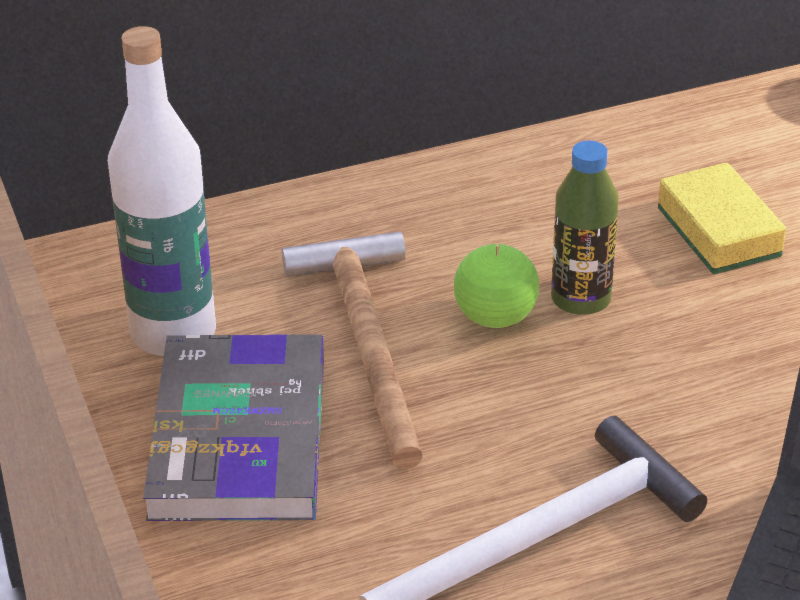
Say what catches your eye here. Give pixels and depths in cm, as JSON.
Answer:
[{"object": "sponge", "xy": [721, 218], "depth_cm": 181.8}]

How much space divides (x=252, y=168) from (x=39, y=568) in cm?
52.8

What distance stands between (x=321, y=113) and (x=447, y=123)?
15.4cm

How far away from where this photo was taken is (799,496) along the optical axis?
1.572 m

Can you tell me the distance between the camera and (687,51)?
2.269 metres

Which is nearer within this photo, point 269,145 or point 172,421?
point 172,421

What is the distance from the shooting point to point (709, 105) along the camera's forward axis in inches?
79.55

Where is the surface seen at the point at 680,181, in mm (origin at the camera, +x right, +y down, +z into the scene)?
(262, -111, 1863)

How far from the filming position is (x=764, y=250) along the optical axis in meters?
1.813

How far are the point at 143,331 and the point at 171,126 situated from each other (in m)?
0.205

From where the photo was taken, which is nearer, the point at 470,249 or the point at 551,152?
the point at 470,249

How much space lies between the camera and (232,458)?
1594mm

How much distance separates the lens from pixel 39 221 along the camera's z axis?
209.0cm

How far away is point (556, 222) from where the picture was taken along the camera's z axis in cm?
172.7

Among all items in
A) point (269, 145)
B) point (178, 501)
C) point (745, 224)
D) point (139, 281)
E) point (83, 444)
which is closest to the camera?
point (83, 444)

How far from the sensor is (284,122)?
6.977 ft

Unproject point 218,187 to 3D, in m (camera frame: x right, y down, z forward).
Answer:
(-0.196, -0.121, 2.147)

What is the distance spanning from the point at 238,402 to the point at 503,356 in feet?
0.786
